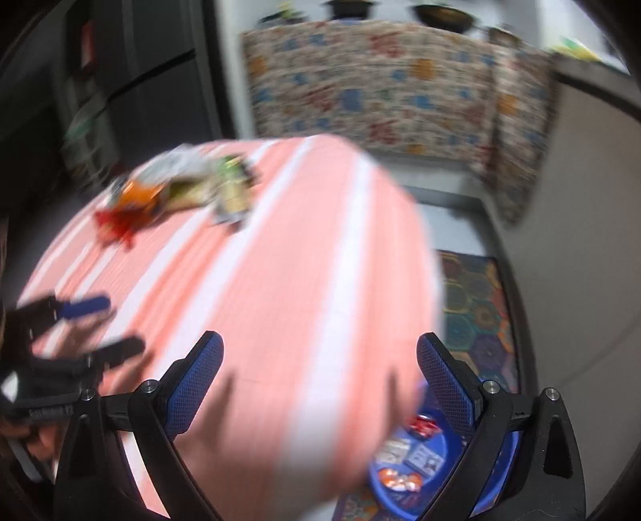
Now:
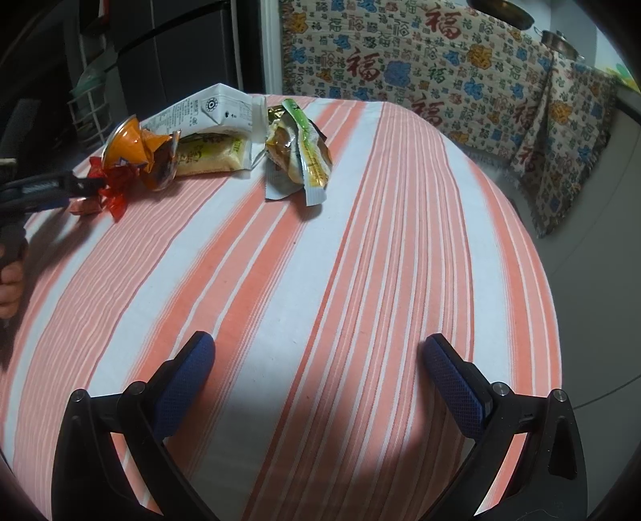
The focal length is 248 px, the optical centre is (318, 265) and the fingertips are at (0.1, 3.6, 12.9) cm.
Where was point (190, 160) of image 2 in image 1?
[169, 201]
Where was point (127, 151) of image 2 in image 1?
[134, 198]
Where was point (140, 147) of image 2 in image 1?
[143, 195]
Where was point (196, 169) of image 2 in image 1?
[175, 206]
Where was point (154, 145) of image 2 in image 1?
[153, 192]
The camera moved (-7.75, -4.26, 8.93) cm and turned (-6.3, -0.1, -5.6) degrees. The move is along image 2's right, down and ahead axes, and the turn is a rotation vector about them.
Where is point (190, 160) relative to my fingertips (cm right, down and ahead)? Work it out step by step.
Same point in image 1: (169, 201)
Lens distortion: too large to triangulate
Depth by eye ~ 17.8 cm
Right of the camera ~ -11.0 cm
Down from the camera ~ -9.0 cm
Offset = (right, down, depth) - fingertips = (-11.0, -9.0, 17.8) - (0.1, 3.6, 12.9) = (-11.1, -12.6, 4.9) cm
Is that point where the fingertips would close? no
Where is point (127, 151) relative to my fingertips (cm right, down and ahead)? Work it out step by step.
Same point in image 1: (134, 198)
Lens distortion: too large to triangulate
Depth by eye ~ 12.9 cm
Right of the camera ~ -14.3 cm
Down from the camera ~ -8.5 cm
Offset = (right, down, depth) - fingertips = (-14.3, -8.5, 12.9) - (0.1, 3.6, 12.9) = (-14.4, -12.1, 0.0) cm
Is that point where the fingertips would close? no
